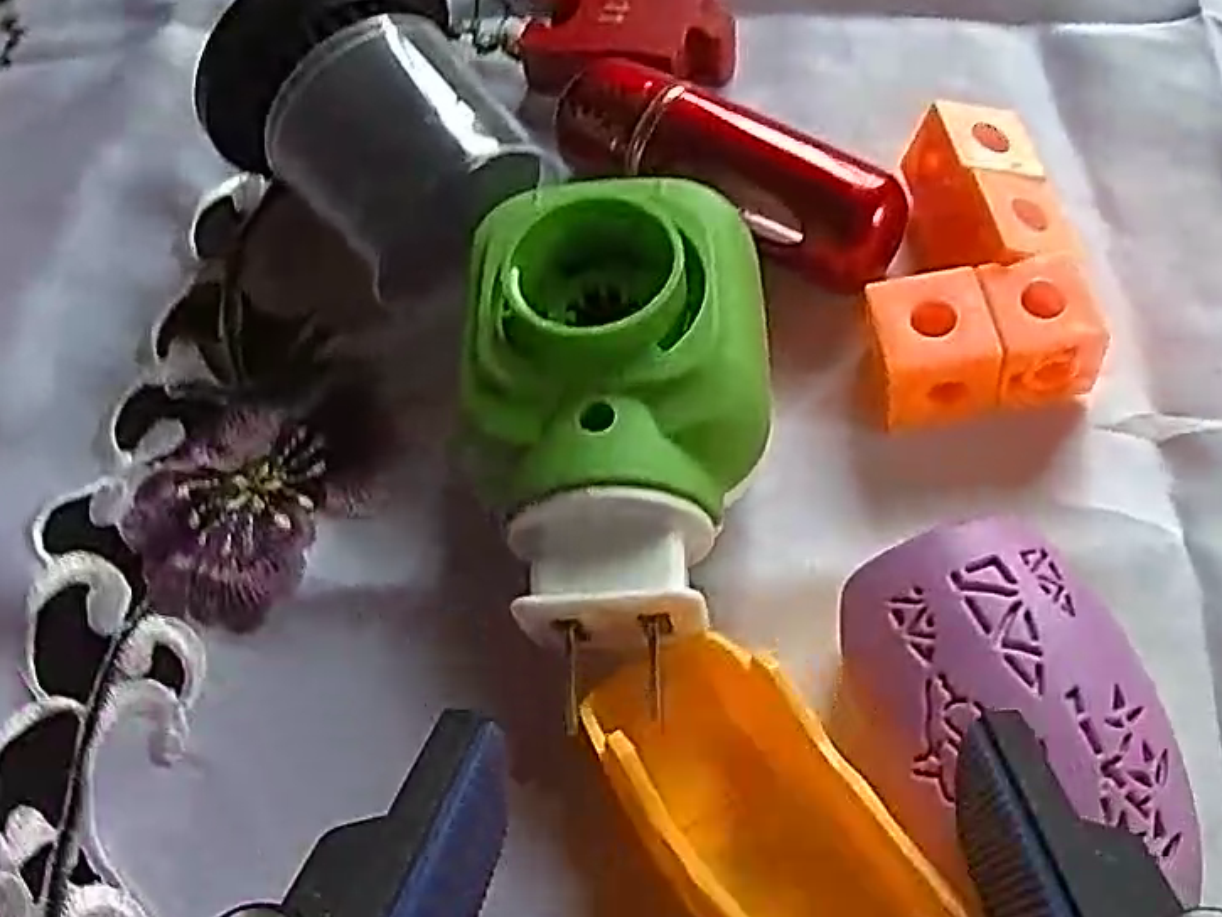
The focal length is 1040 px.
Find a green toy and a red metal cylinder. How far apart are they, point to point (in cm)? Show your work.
Green toy: at (616, 348), depth ~ 15.0 cm
Red metal cylinder: at (821, 209), depth ~ 18.5 cm
Difference across the image ~ 4.4 cm
Depth difference = 18.5 - 15.0 = 3.5 cm
Straight-line distance = sqrt(difference across the image**2 + depth difference**2) = sqrt(4.4**2 + 3.5**2) = 5.6 cm
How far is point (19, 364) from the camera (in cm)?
19.4
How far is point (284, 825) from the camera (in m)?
0.150
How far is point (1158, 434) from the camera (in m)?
0.181
